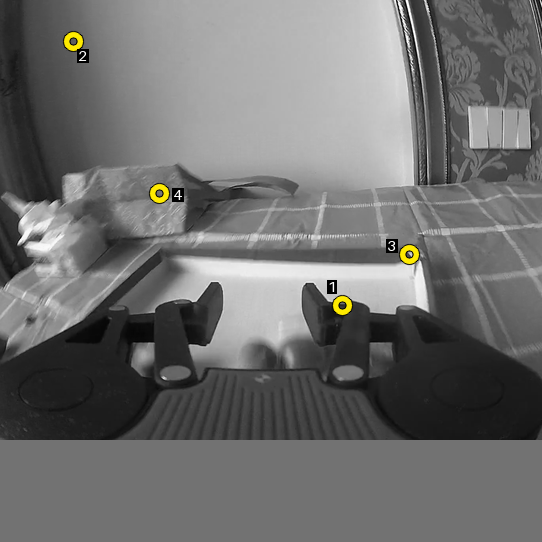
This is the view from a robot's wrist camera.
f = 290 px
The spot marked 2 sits 67 centimeters from the camera.
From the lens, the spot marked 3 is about 27 centimeters away.
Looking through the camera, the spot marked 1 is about 9 centimeters away.
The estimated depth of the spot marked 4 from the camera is 46 centimeters.
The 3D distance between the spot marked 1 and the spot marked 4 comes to 43 centimeters.
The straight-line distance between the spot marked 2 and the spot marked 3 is 107 centimeters.
